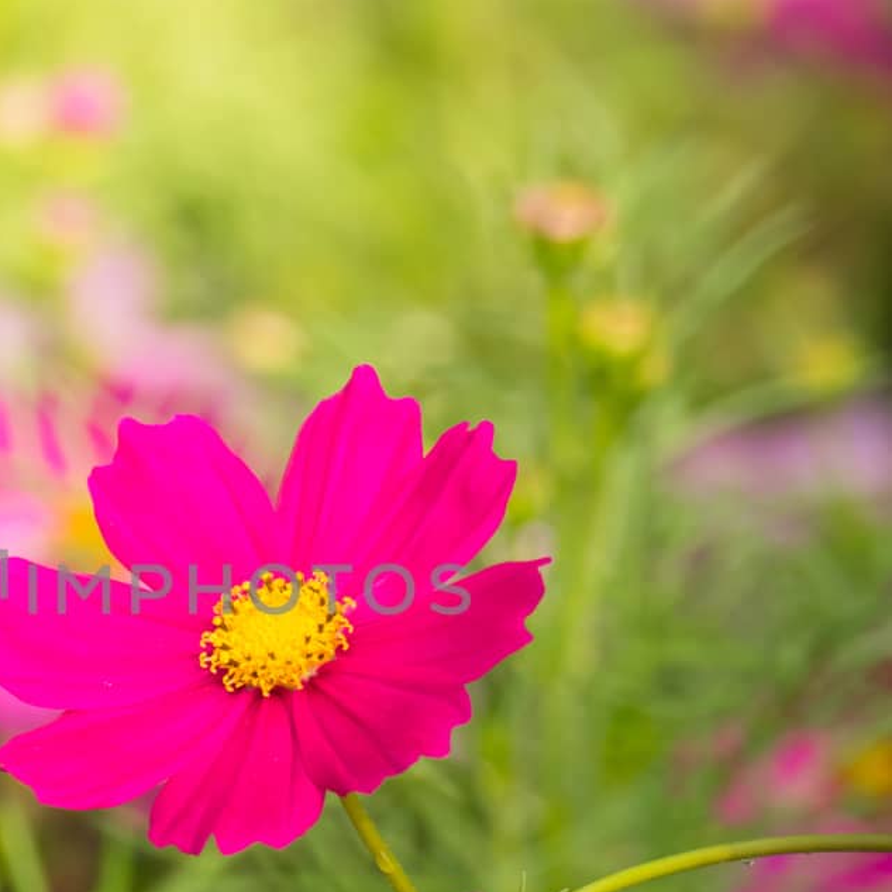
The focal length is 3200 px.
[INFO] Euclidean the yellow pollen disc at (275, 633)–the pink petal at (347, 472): 21 mm.
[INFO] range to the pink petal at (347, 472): 379 mm.
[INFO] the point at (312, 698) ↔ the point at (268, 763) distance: 12 mm.
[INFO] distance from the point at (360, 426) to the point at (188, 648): 33 mm.
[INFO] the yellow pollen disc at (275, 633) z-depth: 379 mm.
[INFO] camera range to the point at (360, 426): 378 mm.
